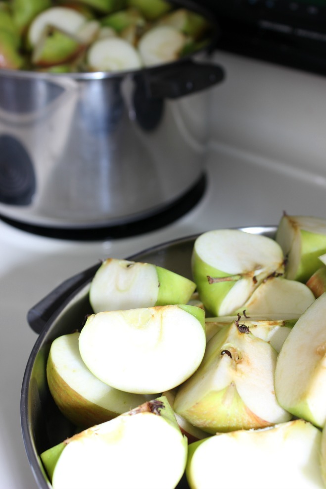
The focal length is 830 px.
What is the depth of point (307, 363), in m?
0.42
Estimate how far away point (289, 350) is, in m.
0.43
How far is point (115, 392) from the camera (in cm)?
44.5
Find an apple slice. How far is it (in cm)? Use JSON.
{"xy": [144, 347], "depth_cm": 43.8}
